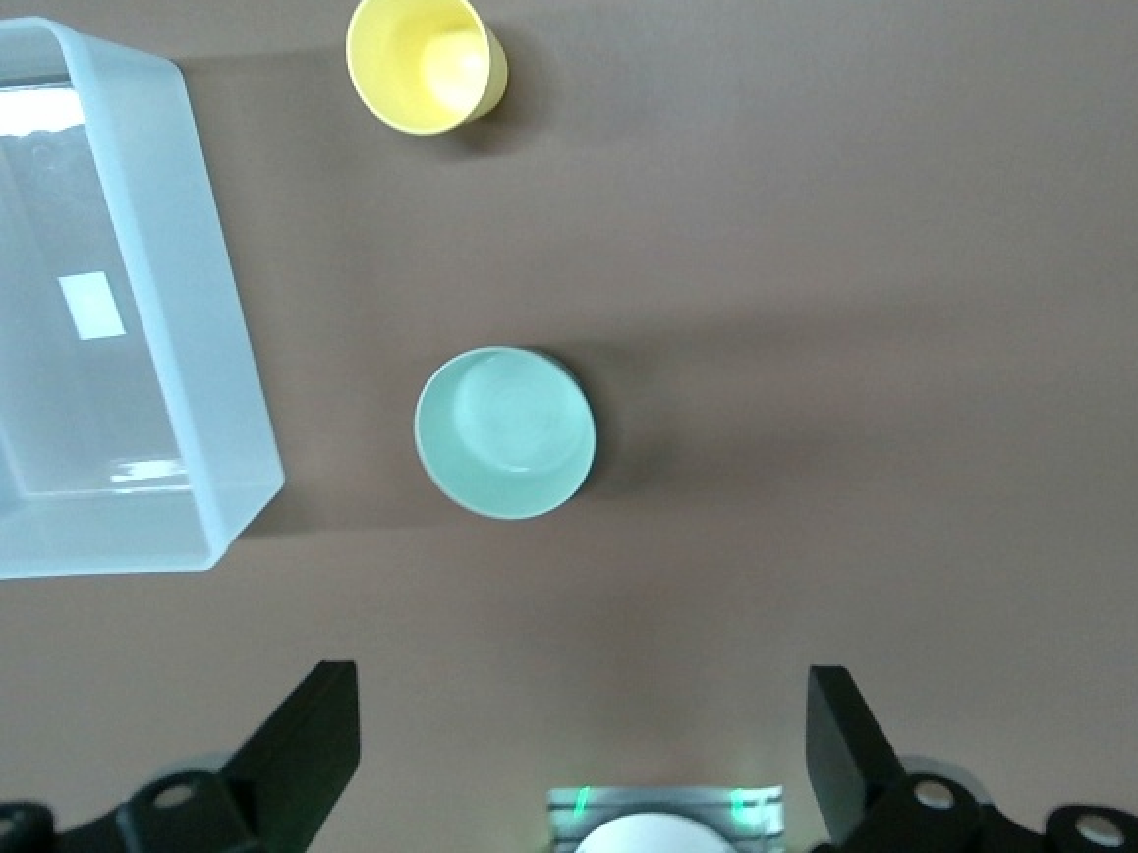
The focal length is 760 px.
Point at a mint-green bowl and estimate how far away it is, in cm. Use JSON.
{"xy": [504, 419], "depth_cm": 55.1}
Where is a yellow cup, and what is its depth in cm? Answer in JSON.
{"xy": [425, 57], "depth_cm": 47.0}
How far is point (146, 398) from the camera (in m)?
0.563
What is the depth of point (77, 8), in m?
0.482
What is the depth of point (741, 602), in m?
0.587
